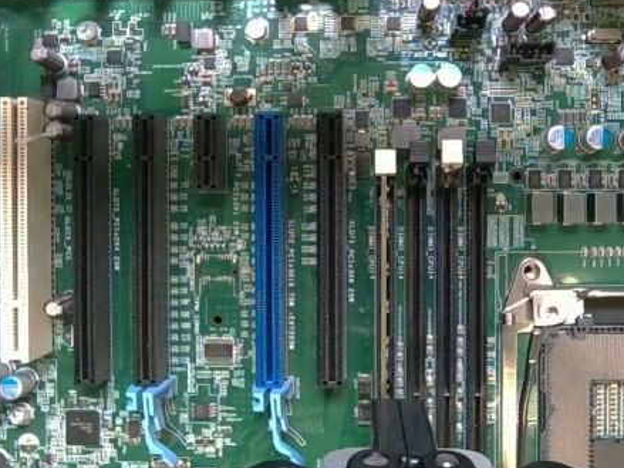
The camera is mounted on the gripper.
Distance from camera to the green motherboard near (215, 41): does it exceed 0.1 metres? True or false?

true

Find out if point (327, 278) is farther than 0.11 metres from the camera
True or false?

true

How far away does point (550, 194) sit from the point where this was shot? Tell me briefly.

Maybe 0.181 metres.

